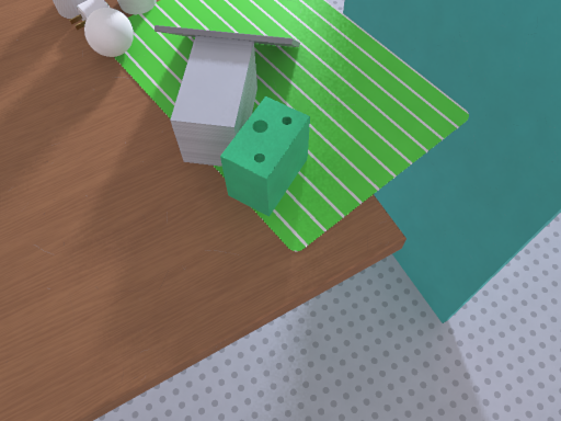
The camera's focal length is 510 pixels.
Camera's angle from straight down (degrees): 28 degrees
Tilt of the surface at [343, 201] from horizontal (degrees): 0 degrees
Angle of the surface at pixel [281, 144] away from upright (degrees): 89 degrees
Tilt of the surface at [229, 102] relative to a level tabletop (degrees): 0 degrees
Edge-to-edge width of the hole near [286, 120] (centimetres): 1 cm
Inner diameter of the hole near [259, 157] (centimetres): 1 cm
